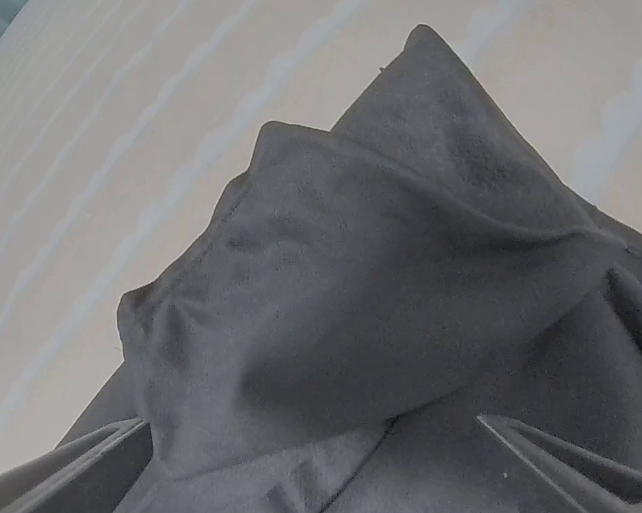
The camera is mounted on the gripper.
Check whether the distance from the camera to the spot at pixel column 70, row 211 exceeds 0.5 m.
A. Yes
B. No
B. No
Work out how far the spot at pixel column 15, row 432 is from the camera's viewpoint.
A. 0.043 m
B. 0.095 m
C. 0.209 m
C. 0.209 m
Work out how far the spot at pixel column 625, row 164 is from the camera's viewpoint.
A. 0.112 m
B. 0.053 m
C. 0.496 m
D. 0.235 m
A. 0.112 m
Which one's further back, the spot at pixel column 31, row 267 or the spot at pixel column 267, row 233?
A. the spot at pixel column 31, row 267
B. the spot at pixel column 267, row 233
A. the spot at pixel column 31, row 267
Please tell me whether the spot at pixel column 291, row 12 or the spot at pixel column 286, row 379 is farther from the camera.
A. the spot at pixel column 291, row 12
B. the spot at pixel column 286, row 379
A. the spot at pixel column 291, row 12
